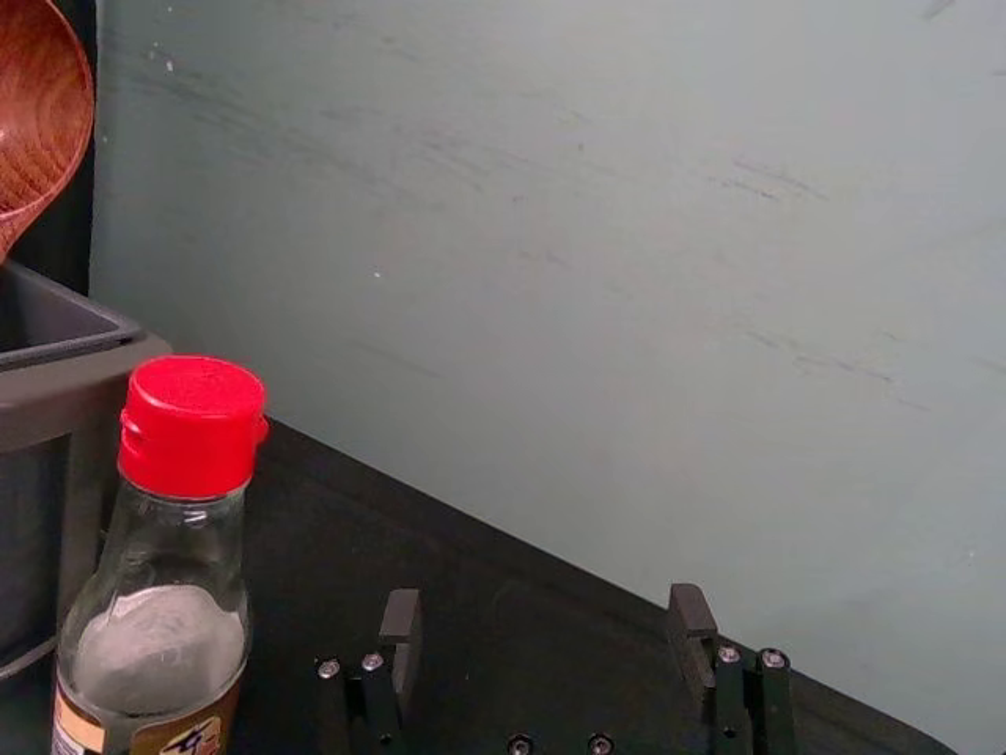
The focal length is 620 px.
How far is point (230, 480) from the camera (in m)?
0.142
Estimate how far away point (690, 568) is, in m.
0.713
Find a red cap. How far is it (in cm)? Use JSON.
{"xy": [194, 423], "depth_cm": 12.9}
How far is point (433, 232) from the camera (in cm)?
68.8
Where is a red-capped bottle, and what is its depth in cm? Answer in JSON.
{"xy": [154, 637], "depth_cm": 15.0}
